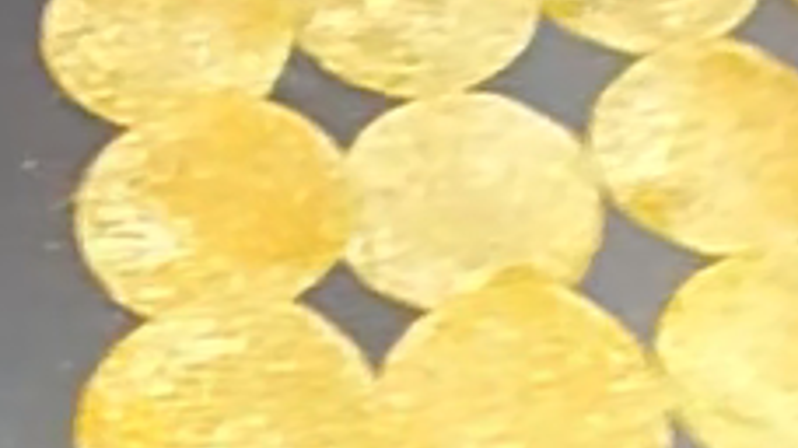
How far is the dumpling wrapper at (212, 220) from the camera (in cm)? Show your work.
Edges: (73, 206), (350, 206)
True size: about 8.8 cm
Size in pixels = 350 - 73 = 277 px
Focal length: about 1970 px
Depth = focal length * true size / size in pixels = 1970 * 8.8 / 277 = 62.6 cm
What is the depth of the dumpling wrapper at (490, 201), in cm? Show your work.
Edges: (349, 206), (604, 206)
True size: about 8.2 cm
Size in pixels = 604 - 349 = 255 px
Depth = focal length * true size / size in pixels = 1970 * 8.2 / 255 = 63.3 cm
